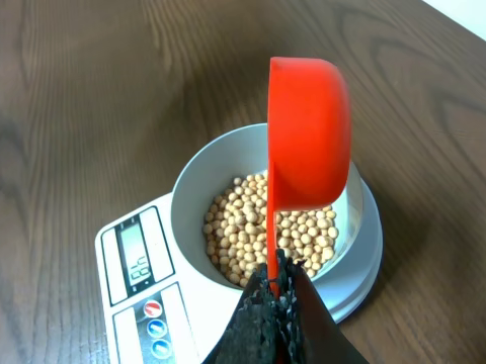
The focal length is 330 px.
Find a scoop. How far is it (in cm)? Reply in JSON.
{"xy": [309, 121], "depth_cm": 10.0}
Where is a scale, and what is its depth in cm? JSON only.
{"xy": [167, 306], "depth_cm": 23.6}
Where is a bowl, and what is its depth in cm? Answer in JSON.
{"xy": [233, 157], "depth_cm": 24.4}
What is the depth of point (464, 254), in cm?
25.1
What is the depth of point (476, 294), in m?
0.235
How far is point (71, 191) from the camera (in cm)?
33.5
